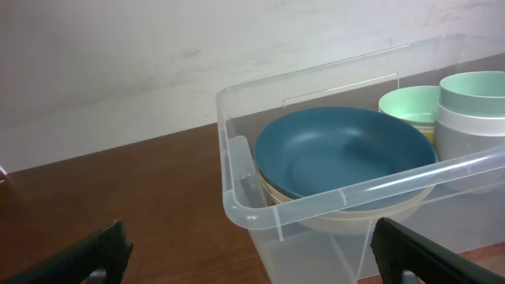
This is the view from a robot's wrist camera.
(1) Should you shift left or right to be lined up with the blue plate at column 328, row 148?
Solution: right
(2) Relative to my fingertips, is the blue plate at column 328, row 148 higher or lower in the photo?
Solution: In the photo, the blue plate at column 328, row 148 appears higher than the fingertips.
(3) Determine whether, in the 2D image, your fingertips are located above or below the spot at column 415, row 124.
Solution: In the 2D image, the fingertips are below the spot at column 415, row 124.
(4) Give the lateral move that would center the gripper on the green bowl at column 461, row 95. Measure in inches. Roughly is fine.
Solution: My estimate is 8 inches to the right.
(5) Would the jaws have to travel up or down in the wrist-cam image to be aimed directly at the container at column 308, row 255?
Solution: Down, in its own frame.
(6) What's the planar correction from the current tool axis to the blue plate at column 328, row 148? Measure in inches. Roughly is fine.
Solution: Move 4 inches to the right and 4 inches down.
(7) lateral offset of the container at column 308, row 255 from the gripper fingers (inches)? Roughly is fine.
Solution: I'd say 2 inches to the right.
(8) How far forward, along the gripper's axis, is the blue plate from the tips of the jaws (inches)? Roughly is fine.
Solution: Estimated 10 inches.
